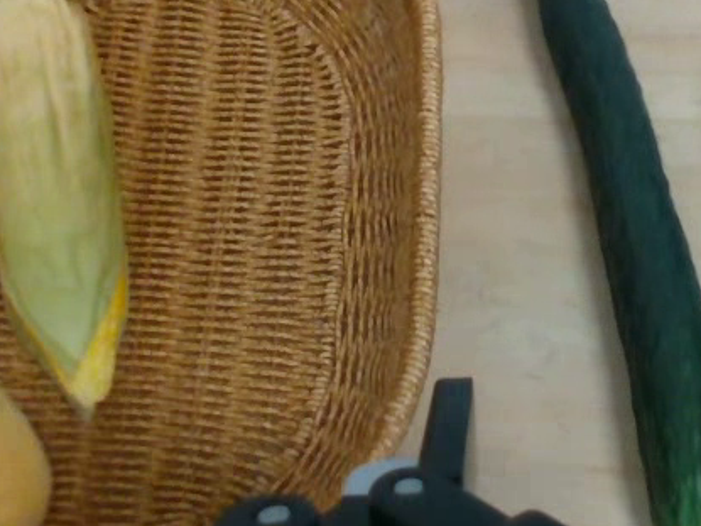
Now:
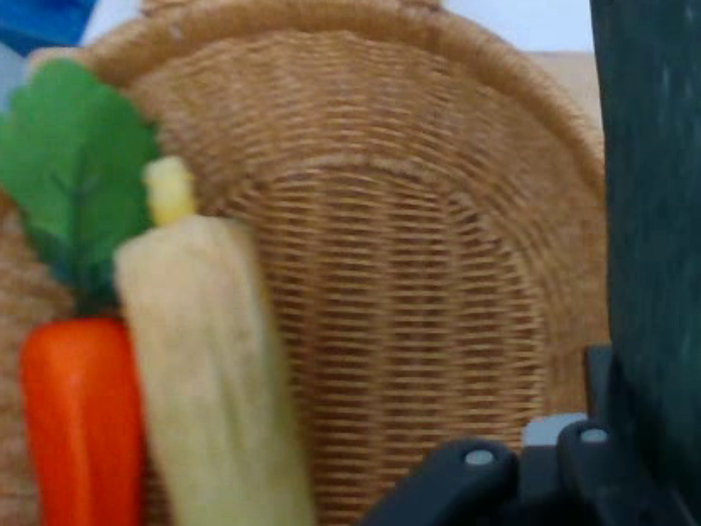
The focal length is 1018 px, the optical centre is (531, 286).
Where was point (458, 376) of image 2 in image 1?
[270, 151]
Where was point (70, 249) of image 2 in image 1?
out of view
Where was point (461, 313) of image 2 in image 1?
[277, 102]
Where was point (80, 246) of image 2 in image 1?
out of view
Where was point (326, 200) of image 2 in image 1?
[160, 14]
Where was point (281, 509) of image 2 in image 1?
[95, 215]
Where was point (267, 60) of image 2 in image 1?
out of view
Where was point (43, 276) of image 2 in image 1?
out of view
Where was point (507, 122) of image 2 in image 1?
out of view
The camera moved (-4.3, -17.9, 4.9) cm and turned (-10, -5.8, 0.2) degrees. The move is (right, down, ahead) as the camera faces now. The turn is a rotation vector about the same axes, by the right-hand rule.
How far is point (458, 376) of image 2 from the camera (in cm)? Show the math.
Same point in image 1: (270, 151)
Lens distortion: small
With the camera's turn undone = (270, 151) rotated by (10, 5.8, -0.2) degrees = (369, -30)
Parallax in y = -30 - 376 = -406 px
Pixels from centre = -30 - 286 = -316 px
Depth = (focal length * move down - pixels from centre * move ahead) / parallax = (1018 * (-17.9) - (-316) * 4.9) / (-406) = (-18222.2 - (-1548.4)) / (-406) = -16673.8 / (-406) = 41.1 cm
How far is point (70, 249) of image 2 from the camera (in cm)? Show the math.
Same point in image 1: out of view, so can't triangulate
Estimated depth: about 39.0 cm
